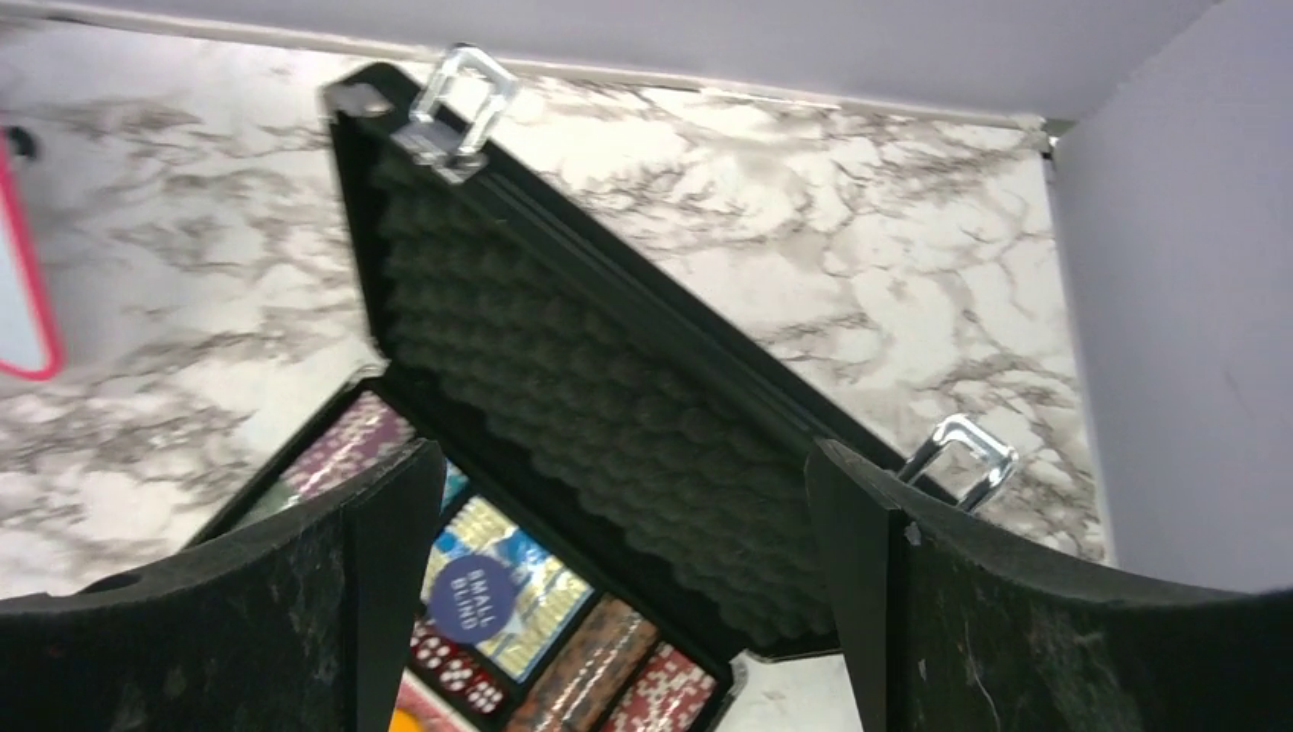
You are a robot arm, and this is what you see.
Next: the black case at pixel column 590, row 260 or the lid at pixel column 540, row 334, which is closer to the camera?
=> The black case
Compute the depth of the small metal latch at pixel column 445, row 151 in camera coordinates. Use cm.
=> 21.6 cm
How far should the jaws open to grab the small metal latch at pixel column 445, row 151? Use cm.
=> 2.6 cm
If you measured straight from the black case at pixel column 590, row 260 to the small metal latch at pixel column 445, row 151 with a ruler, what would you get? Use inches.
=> 2.3 in
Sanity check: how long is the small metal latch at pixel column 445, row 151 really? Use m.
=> 0.040 m
